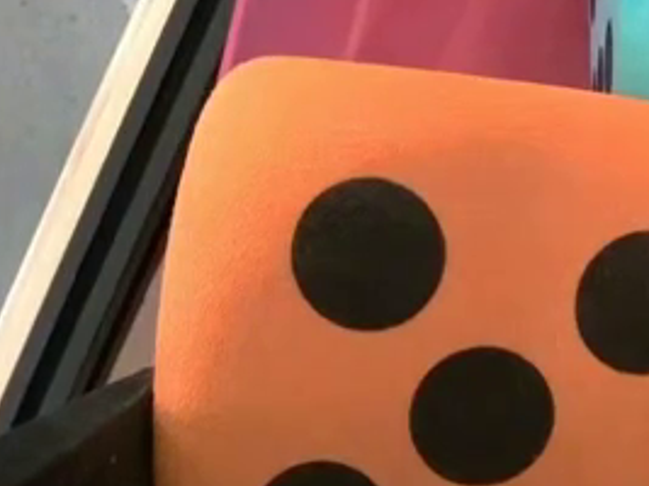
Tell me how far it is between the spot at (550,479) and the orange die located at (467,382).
1.6 cm.
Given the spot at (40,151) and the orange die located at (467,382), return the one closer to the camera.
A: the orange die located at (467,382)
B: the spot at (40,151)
A: the orange die located at (467,382)
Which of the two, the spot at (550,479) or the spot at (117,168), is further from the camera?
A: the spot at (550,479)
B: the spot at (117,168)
B: the spot at (117,168)
